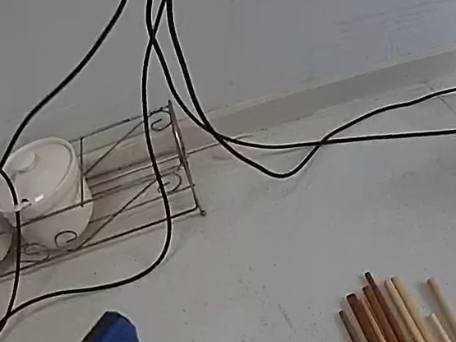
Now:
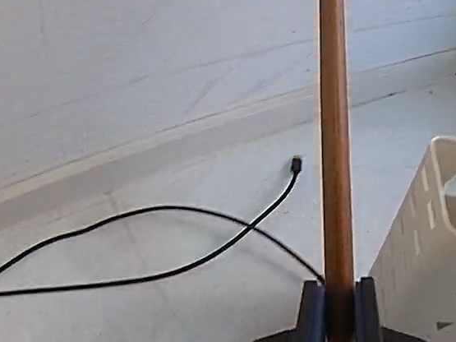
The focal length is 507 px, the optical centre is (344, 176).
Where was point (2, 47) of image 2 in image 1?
out of view
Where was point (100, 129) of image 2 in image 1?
[424, 32]
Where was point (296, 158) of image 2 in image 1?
out of view
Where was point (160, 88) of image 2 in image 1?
out of view
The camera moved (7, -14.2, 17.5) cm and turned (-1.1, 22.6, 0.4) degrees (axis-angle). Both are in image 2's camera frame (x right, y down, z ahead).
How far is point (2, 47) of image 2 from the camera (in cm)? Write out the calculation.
Match in image 1: out of view, so can't triangulate
Depth ~ 27.9 cm
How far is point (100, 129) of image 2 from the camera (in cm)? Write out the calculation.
Match in image 1: (424, 32)
Lens distortion: too large to triangulate
Depth ~ 39.0 cm
